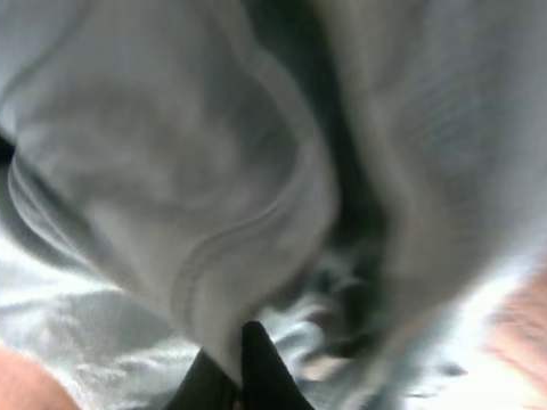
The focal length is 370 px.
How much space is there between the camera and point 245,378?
2.57 inches

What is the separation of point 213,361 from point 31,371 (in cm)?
20.2

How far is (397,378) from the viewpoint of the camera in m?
0.135

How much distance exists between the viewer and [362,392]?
0.139 metres

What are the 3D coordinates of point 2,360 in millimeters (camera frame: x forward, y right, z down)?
(210, -166, 96)

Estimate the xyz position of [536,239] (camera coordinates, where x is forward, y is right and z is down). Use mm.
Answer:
(112, 74, 10)

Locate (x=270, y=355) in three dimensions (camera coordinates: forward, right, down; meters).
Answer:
(0.072, -0.001, 0.029)

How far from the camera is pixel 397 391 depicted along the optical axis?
0.451ft

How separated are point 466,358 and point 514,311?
0.022 metres

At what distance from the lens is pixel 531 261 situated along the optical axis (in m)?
0.115

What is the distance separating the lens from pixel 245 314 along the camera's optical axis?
11.4 cm

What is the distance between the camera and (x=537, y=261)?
11.5 cm

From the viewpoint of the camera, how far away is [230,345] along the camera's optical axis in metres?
0.078

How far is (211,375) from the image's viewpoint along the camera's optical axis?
0.063m
